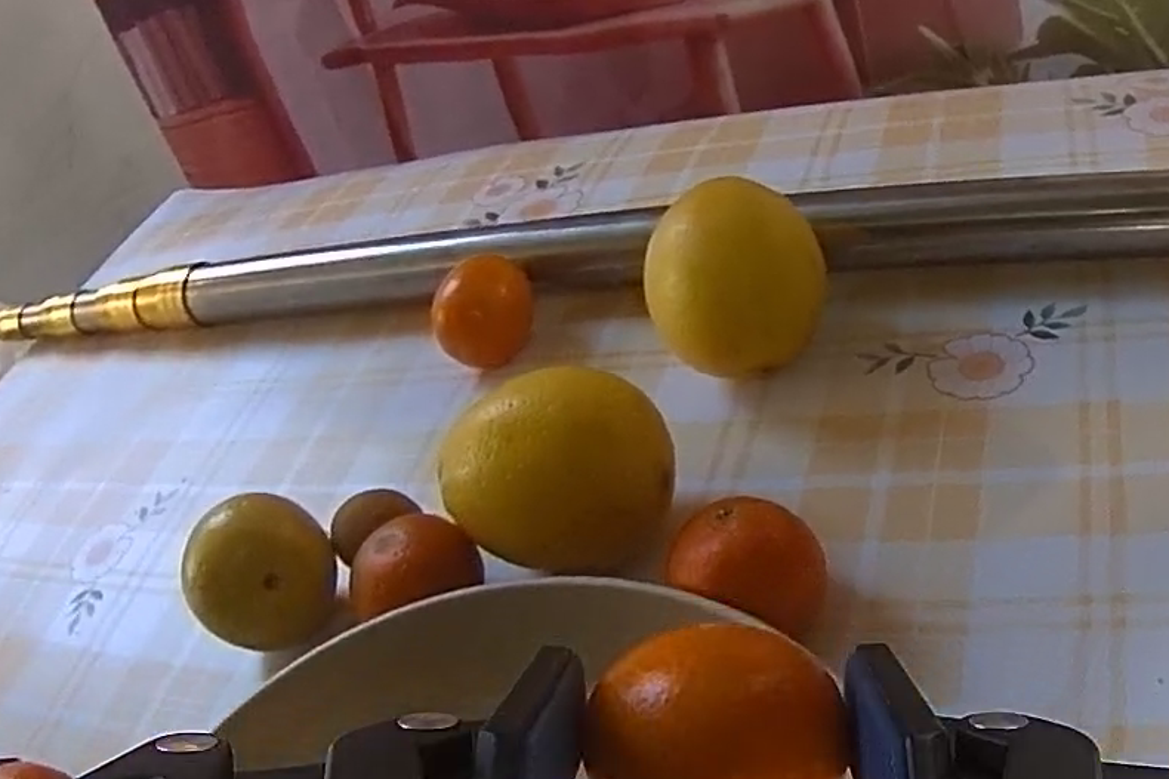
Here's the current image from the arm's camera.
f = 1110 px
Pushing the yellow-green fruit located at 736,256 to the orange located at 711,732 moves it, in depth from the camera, closer
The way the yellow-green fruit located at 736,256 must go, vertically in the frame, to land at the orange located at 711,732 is down.
